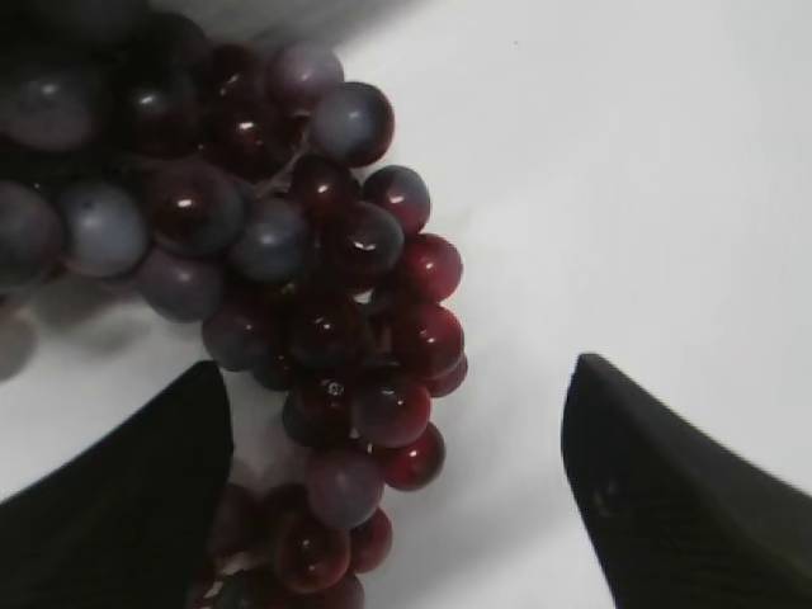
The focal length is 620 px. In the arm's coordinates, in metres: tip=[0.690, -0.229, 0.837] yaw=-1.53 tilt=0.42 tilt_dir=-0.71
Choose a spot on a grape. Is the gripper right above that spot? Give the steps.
Grape: at (319, 317)
Where the gripper would land: (396, 405)
Offset right in the image: about -0.015 m
Offset up in the image: about 0.019 m
Image right, in the arm's axes = (cos(yaw), sin(yaw)) = (cos(-1.53), sin(-1.53)) = (0.041, -0.999)
Image up, in the arm's axes = (-sin(yaw), cos(yaw)) = (0.999, 0.041)
Move = offset right * image right + offset up * image up = -0.015 * (0.041, -0.999) + 0.019 * (0.999, 0.041) = (0.018, 0.016) m
Goal = tip + move = (0.690, -0.229) + (0.018, 0.016) = (0.708, -0.213) m
Length of the move = sqrt(0.018^2 + 0.016^2) = 0.024 m
Lined up (within 0.02 m)? 0.024 >= 0.02, so no
